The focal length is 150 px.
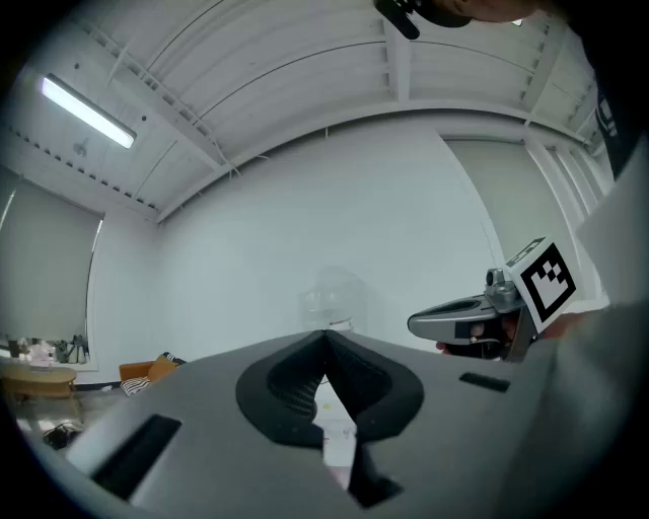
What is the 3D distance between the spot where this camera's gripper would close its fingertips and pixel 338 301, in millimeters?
601

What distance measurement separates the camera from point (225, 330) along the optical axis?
42.64 inches

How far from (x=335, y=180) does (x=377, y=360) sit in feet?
3.982

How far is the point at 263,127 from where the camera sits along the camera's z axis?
3.985ft

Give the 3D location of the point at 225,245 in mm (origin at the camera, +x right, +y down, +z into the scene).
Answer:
(-939, -109, 1302)

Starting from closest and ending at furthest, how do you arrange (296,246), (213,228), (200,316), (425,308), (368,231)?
(425,308) < (368,231) < (296,246) < (200,316) < (213,228)

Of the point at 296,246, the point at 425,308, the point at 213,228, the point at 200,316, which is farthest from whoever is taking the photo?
the point at 213,228

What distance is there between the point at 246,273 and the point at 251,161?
1326mm

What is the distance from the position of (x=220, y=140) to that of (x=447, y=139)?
2376 mm

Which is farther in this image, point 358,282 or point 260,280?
point 260,280

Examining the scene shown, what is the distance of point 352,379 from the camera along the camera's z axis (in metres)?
0.075

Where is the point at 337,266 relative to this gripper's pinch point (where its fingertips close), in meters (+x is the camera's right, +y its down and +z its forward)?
(0.069, 0.001, 0.826)

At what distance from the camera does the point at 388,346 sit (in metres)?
0.078

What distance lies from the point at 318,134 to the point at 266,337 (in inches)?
73.79

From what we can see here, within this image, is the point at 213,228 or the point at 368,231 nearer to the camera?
the point at 368,231

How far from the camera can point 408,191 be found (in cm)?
91.2

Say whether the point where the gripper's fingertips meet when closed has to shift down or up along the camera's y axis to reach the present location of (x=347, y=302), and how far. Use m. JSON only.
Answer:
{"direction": "down", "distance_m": 0.165}

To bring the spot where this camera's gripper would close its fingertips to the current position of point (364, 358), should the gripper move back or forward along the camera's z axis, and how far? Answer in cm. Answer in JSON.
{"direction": "back", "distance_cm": 4.2}

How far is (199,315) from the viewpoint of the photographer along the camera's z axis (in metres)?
1.224

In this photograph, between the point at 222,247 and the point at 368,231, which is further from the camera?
the point at 222,247

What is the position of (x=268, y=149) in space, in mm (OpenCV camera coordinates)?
(-570, -1091, 1306)

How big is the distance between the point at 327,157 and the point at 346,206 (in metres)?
0.554

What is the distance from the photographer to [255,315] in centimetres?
103.0

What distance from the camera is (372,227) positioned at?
3.044 feet

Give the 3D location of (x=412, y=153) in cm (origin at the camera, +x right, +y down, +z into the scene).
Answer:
(68.6, -81.6, 96.8)

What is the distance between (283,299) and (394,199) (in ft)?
3.297

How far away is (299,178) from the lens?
3.965ft
